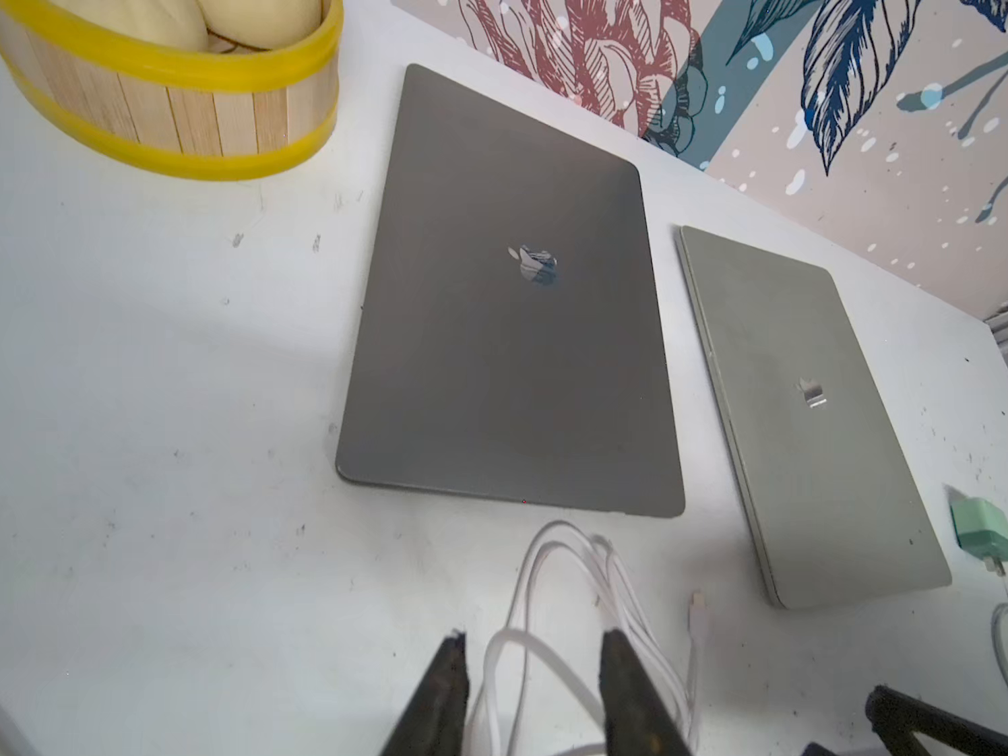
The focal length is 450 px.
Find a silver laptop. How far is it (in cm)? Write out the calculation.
Position in the image: (839, 523)
Edges: (766, 252), (863, 598)
Apparent size = √((863 − 766)² + (598 − 252)²) = 359 px
True size ≈ 29.6 cm
Distance from the camera = focal length × true size ÷ apparent size = 450 × 29.6 ÷ 359 = 37.1 cm
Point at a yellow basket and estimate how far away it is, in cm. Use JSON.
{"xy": [201, 116], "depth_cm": 22.5}
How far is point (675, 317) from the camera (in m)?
0.374
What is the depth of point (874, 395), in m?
0.432
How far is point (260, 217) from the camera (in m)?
0.257
